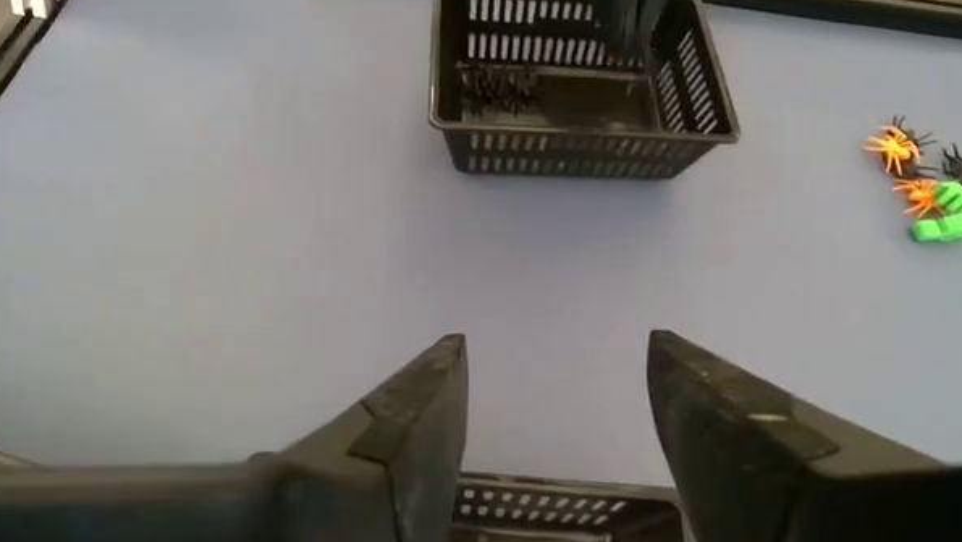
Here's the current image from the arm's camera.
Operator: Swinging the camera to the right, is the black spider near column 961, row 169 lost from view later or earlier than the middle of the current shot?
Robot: later
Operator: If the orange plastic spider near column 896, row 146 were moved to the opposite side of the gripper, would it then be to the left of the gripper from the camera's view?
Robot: yes
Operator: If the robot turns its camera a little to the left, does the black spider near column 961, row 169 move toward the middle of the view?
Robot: no
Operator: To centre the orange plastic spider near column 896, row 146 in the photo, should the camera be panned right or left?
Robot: right
